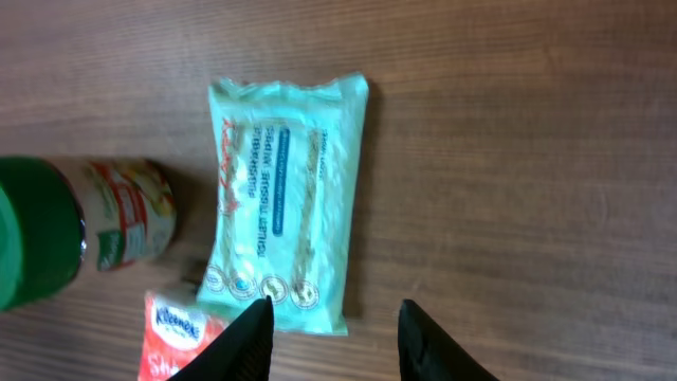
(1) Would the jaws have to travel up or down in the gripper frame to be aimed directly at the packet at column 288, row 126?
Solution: up
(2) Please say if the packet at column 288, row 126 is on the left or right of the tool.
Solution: left
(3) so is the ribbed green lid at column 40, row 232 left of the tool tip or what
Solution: yes
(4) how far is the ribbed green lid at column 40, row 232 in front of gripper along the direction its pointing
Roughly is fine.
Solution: 0.04 metres
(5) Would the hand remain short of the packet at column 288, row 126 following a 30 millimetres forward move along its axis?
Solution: yes
